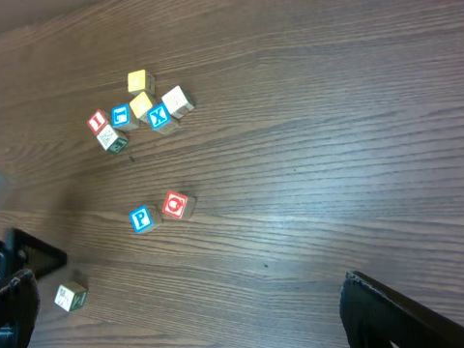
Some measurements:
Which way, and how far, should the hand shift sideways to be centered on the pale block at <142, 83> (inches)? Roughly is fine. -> 3 inches left.
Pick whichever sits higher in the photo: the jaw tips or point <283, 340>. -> The jaw tips.
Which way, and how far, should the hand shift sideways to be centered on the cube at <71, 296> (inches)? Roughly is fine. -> 7 inches left.
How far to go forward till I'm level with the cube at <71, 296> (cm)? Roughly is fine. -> 27 centimetres.
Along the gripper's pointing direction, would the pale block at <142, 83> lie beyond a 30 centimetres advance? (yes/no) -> Yes.
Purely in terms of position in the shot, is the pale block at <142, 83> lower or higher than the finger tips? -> Higher.
